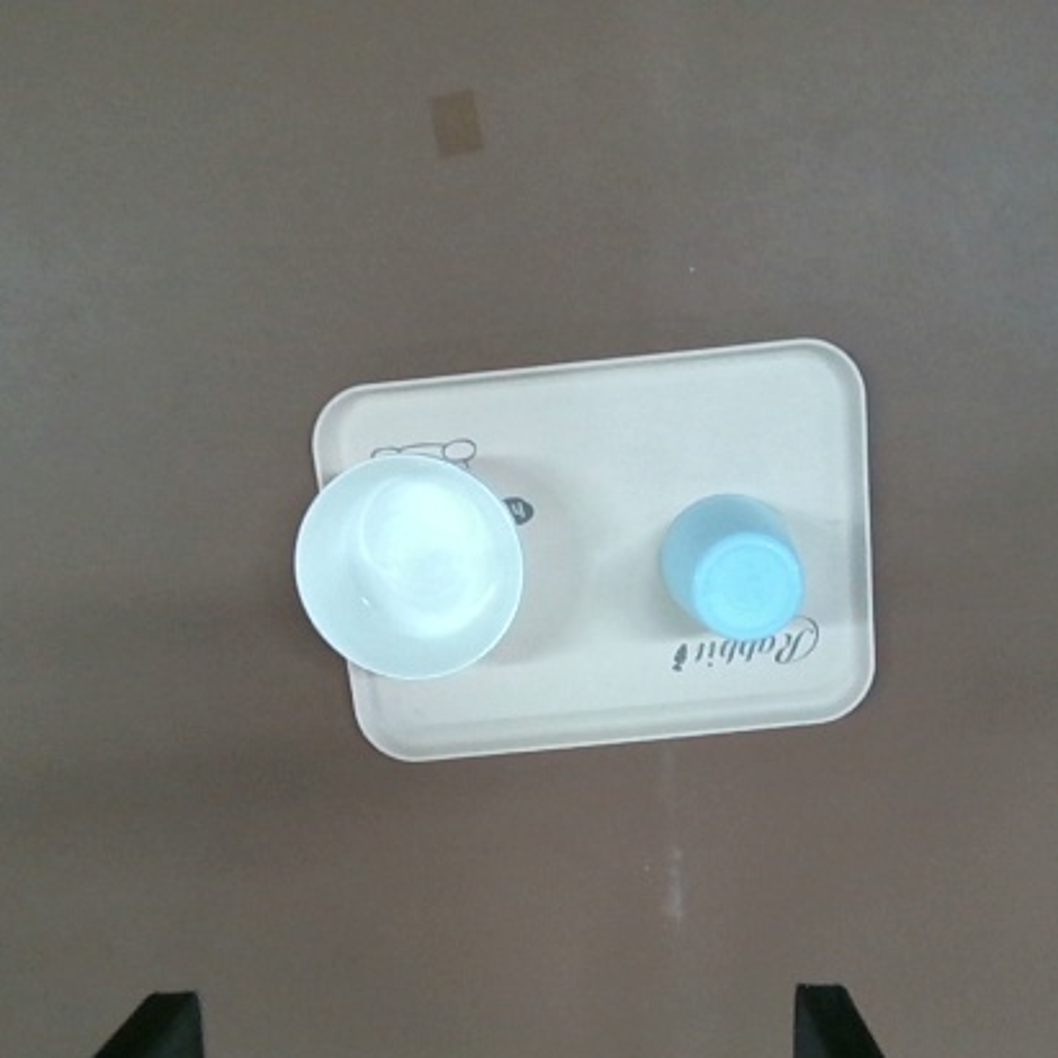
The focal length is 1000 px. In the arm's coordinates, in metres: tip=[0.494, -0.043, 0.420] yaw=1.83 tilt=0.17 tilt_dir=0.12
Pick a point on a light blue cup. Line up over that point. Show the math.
Light blue cup: pixel (732, 572)
Where the gripper would land: (566, 548)
Error right in the picture ≈ 0.083 m
Error up in the picture ≈ 0.003 m
Picture right, in the arm's axes = (cos(yaw), sin(yaw)) = (cos(1.83), sin(1.83)) = (-0.256, 0.967)
Picture up, in the arm's axes = (-sin(yaw), cos(yaw)) = (-0.967, -0.256)
Move = error right × picture right + error up × picture up = 0.083 × (-0.256, 0.967) + 0.003 × (-0.967, -0.256) = (-0.024, 0.079) m
New position = tip + move = (0.494, -0.043) + (-0.024, 0.079) = (0.470, 0.036) m
Length of the move = √((-0.024)² + 0.079²) = 0.083 m
Already lined up (within 0.02 m)? 0.083 ≥ 0.02, so no
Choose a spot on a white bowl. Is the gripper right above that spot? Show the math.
White bowl: pixel (408, 547)
Where the gripper would land: (566, 548)
Error right in the picture ≈ -0.087 m
Error up in the picture ≈ 0.006 m
Picture right, in the arm's axes = (cos(yaw), sin(yaw)) = (cos(1.83), sin(1.83)) = (-0.256, 0.967)
Picture up, in the arm's axes = (-sin(yaw), cos(yaw)) = (-0.967, -0.256)
Move = error right × picture right + error up × picture up = -0.087 × (-0.256, 0.967) + 0.006 × (-0.967, -0.256) = (0.016, -0.086) m
New position = tip + move = (0.494, -0.043) + (0.016, -0.086) = (0.510, -0.129) m
Length of the move = √(0.016² + (-0.086)²) = 0.087 m
Lined up (within 0.02 m)? 0.087 ≥ 0.02, so no
